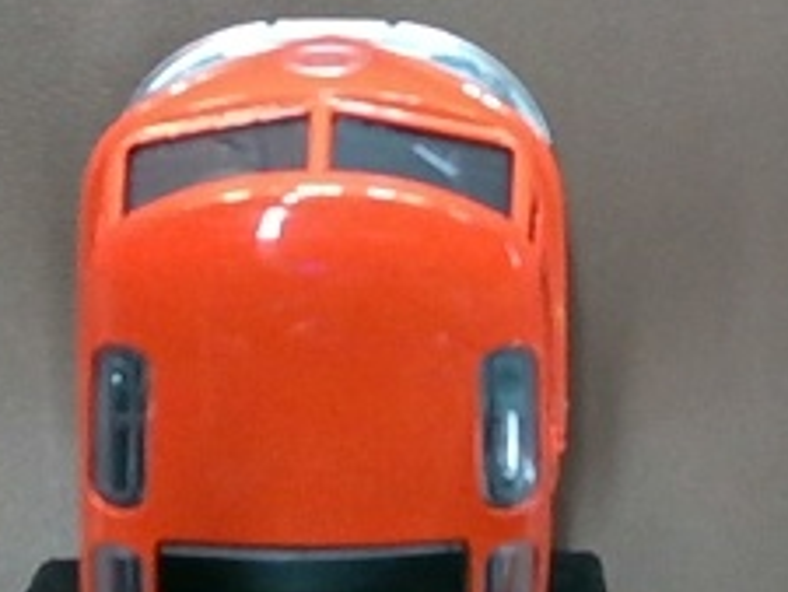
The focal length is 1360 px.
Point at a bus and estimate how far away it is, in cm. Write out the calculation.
Position in the image: (320, 236)
Endpoints: (82, 478), (555, 478)
Span in the image = 555 − 82 = 473 px
Physical span ≈ 4.2 cm
Distance from the camera = focal length × physical span / span in the image = 1360 × 4.2 / 473 = 12.1 cm
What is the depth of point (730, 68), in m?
0.166
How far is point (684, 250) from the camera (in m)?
0.169
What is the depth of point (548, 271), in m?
0.125
